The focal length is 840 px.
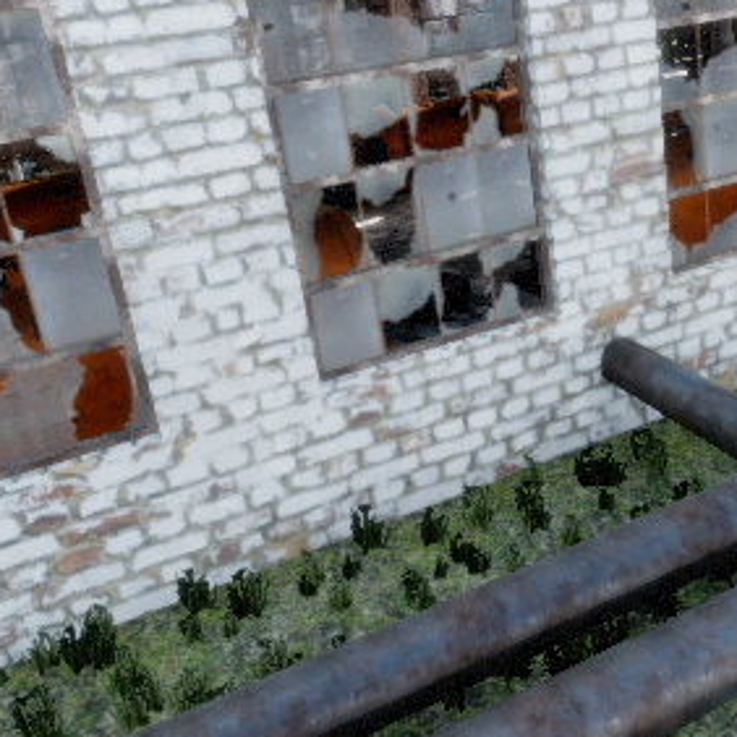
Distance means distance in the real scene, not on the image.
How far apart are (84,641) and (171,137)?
4695 millimetres

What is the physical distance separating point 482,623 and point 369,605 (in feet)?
8.24

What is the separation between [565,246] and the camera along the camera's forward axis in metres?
9.26

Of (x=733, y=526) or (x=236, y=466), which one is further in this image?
(x=236, y=466)

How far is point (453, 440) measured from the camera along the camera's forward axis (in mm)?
9645

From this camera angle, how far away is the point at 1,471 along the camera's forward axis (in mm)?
8325

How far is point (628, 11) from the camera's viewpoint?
849 cm

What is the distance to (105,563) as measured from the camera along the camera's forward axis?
28.9 feet

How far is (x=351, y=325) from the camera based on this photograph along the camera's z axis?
39.1 feet

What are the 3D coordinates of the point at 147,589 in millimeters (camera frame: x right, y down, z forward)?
(-2129, 2082, 9053)

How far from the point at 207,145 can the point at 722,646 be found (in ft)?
19.0

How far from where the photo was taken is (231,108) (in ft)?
25.0

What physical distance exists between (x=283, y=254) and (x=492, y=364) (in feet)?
9.05

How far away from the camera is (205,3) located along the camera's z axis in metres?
7.21

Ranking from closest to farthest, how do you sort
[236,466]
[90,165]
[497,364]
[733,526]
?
[733,526] < [90,165] < [236,466] < [497,364]

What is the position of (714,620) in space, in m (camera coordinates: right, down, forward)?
(2.33, 1.63, 5.70)

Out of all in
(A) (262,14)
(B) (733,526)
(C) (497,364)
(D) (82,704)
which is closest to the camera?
(B) (733,526)

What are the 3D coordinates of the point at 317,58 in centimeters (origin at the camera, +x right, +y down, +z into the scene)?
(-423, -2647, 6827)

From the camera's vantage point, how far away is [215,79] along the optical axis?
24.5 ft

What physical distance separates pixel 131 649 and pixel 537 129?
21.6ft

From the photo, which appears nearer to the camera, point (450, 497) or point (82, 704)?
point (82, 704)

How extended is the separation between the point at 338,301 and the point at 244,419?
134 inches

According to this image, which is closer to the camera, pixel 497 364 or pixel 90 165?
pixel 90 165
